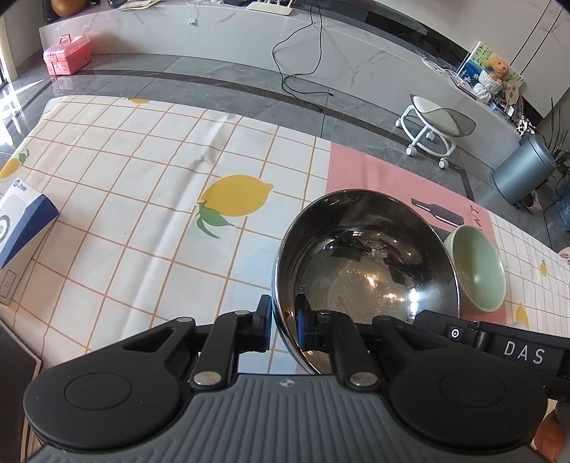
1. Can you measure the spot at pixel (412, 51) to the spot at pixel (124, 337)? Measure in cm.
About 157.1 centimetres, straight-line.
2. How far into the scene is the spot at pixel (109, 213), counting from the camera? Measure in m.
0.214 metres, roughly.
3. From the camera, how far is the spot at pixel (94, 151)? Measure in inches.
I'd estimate 9.5 inches.
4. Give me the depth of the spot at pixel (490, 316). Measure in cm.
About 25.4 centimetres.
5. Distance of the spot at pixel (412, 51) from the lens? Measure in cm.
Its depth is about 102.4 centimetres.
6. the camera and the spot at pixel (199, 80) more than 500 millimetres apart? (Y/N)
Y
